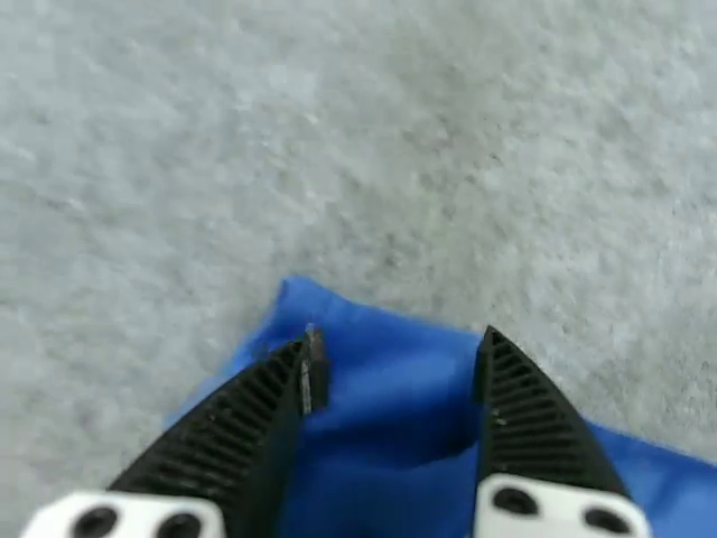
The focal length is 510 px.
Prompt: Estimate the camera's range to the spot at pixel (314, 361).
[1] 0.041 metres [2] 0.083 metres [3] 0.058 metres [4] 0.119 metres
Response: 4

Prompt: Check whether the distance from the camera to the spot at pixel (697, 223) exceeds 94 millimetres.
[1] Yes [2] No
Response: 1

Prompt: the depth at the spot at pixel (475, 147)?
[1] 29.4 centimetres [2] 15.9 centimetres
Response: 2

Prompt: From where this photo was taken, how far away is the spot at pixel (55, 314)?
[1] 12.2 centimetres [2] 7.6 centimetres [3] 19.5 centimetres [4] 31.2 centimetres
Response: 1

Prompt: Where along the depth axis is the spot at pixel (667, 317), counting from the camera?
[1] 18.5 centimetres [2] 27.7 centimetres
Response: 1

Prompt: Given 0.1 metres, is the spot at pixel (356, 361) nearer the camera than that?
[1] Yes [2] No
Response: 2

